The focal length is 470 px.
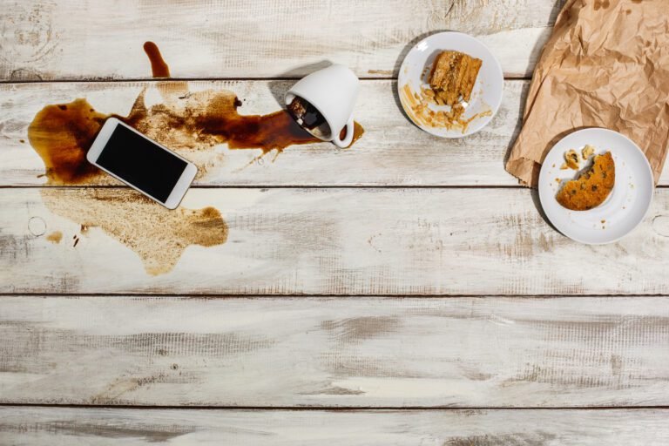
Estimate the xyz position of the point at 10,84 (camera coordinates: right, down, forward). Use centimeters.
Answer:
(-67, -29, 97)

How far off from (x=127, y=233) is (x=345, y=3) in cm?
64

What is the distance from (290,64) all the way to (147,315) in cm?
58

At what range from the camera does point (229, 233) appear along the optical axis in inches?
37.4

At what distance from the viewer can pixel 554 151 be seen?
89 centimetres

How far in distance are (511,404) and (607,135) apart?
0.55 metres

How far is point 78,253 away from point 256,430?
1.67ft

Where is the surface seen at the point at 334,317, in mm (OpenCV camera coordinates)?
(1, 189, 946)

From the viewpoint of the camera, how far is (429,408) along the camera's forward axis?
3.09 feet

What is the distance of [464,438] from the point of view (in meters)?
0.94

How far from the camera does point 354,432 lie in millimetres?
946

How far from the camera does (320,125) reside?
34.5 inches

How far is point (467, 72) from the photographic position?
0.89 meters

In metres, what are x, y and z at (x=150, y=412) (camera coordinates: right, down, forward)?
(-0.37, 0.38, 0.96)

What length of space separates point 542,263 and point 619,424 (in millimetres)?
358

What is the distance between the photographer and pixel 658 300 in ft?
3.05

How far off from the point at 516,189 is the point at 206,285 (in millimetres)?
648

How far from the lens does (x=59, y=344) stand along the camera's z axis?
3.14 ft
